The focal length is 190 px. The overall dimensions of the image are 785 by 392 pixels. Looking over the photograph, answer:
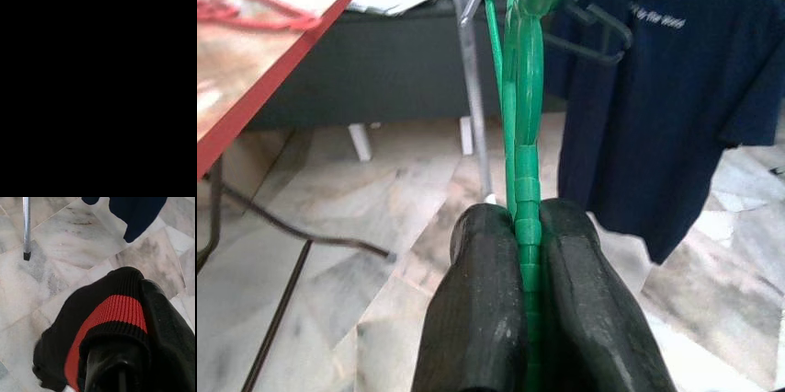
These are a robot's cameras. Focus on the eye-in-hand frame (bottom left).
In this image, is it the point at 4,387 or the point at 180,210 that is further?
the point at 180,210

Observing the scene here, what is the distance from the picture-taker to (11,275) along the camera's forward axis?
2.318 ft

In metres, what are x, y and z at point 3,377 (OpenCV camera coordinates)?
(-0.300, 0.265, 0.600)

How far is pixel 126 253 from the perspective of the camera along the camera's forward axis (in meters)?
0.846

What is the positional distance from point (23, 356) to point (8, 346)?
2.33 inches

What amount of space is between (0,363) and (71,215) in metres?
0.661

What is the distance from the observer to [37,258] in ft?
2.455

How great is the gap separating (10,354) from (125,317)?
2.161 feet

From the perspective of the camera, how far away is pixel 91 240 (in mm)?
828

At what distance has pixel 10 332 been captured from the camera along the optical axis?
2.111 ft

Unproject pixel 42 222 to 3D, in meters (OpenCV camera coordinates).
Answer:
(-0.238, -0.311, 0.807)

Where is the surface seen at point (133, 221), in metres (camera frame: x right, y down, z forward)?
(0.124, -0.249, 0.632)

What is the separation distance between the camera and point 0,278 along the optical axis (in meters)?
0.695

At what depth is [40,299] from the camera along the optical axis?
2.291 ft

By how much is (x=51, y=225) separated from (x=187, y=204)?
755 millimetres

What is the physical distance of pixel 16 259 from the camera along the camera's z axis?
729 mm

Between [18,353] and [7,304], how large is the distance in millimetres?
177

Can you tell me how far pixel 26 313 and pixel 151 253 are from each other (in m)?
0.604

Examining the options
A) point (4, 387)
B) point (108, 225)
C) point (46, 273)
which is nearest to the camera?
point (4, 387)

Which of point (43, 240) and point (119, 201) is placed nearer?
point (119, 201)

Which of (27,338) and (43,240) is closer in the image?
(27,338)

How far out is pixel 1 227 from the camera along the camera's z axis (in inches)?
29.90

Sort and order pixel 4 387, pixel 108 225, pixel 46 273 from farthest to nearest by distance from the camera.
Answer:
pixel 108 225
pixel 46 273
pixel 4 387
